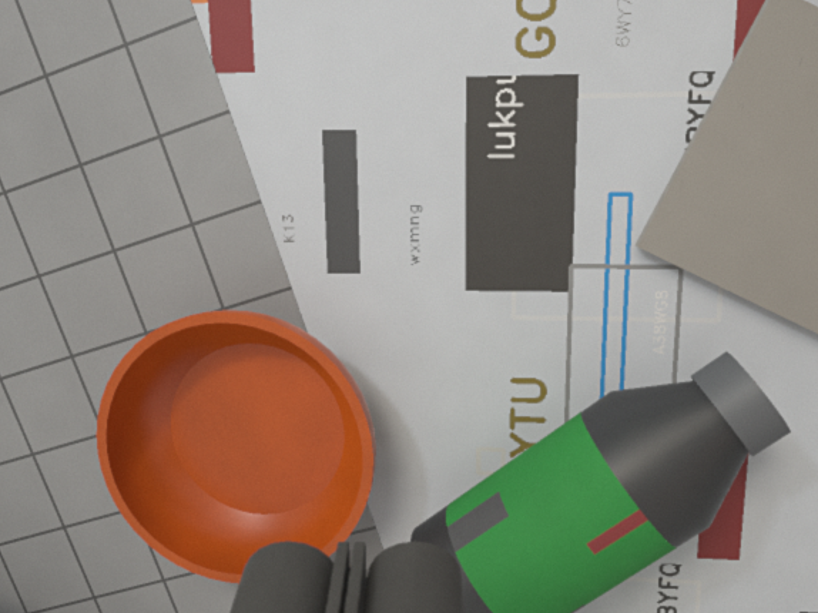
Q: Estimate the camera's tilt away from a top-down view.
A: 13 degrees
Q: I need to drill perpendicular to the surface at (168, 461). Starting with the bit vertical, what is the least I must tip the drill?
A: 39 degrees
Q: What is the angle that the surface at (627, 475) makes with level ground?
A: 24 degrees
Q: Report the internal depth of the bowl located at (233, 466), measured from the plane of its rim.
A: 22 mm
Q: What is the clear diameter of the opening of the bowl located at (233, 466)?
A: 87 mm
